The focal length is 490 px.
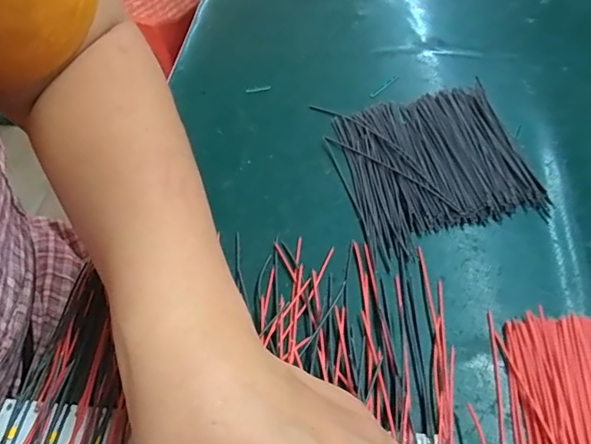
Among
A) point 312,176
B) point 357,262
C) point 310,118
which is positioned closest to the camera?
point 357,262

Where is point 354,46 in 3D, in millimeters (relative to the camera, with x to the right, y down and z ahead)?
(56, -164, 461)

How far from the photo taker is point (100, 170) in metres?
0.216

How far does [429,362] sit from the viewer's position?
0.256 m

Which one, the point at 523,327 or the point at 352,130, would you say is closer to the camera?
the point at 523,327

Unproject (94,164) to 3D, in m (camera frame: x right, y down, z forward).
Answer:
(-0.089, -0.025, 0.217)

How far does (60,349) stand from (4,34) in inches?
6.08

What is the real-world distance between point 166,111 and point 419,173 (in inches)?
6.81

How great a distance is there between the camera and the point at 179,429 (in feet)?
0.508

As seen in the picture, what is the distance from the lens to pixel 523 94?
405 millimetres

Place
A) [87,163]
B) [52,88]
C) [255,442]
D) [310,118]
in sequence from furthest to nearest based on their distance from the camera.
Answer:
[310,118] > [52,88] > [87,163] > [255,442]

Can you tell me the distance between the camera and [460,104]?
389 mm

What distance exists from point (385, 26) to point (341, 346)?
33.6 cm

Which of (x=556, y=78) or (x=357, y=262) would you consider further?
(x=556, y=78)

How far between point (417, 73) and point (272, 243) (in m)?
0.214

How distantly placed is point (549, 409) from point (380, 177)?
17.0cm

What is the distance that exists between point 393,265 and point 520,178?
11.4cm

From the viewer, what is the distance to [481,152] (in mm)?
348

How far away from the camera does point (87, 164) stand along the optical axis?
21.9 cm

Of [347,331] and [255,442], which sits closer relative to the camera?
[255,442]

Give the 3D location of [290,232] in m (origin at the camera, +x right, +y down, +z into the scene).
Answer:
(-0.003, 0.007, 0.312)

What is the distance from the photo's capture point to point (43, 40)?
22.9 cm

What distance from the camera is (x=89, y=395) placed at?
24.1 cm
